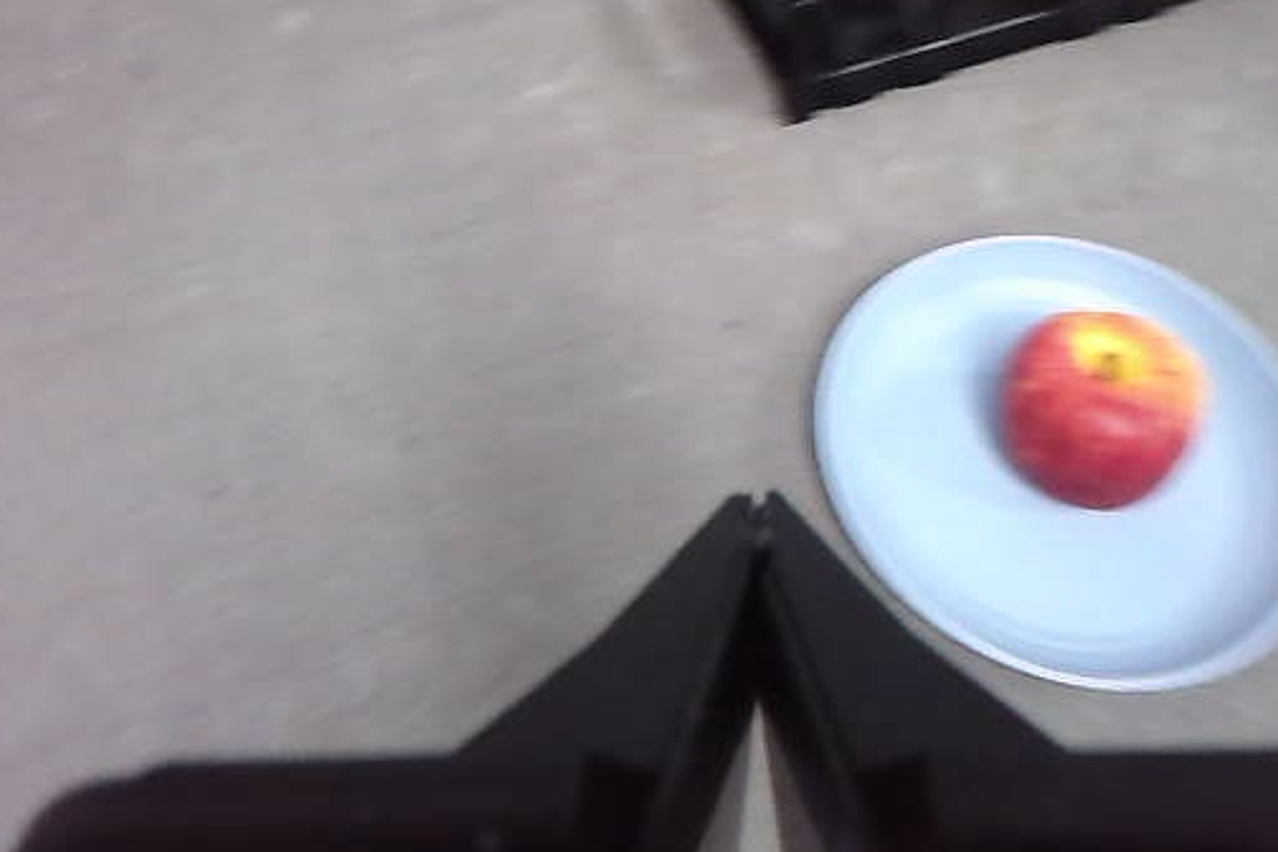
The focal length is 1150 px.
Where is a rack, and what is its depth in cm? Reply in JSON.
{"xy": [863, 3], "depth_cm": 59.8}
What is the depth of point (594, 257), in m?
0.52
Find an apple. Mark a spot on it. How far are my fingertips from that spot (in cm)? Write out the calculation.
Where the fingertips would meet: at (763, 574), depth ≈ 12.3 cm
Apple: at (1104, 396), depth ≈ 43.1 cm
Forward = object depth - fingertip depth = 43.1 - 12.3 = 30.8 cm
Right of the fingertips ≈ 13.0 cm
Down from the fingertips ≈ 0.7 cm
Straight-line distance = sqrt(forward^2 + right^2 + down^2) = sqrt(30.8^2 + 13.0^2 + 0.7^2) = 33.4 cm
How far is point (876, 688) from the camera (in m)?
0.09
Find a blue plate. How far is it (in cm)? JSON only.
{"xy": [1155, 594], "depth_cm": 44.0}
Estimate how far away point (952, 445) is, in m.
0.47
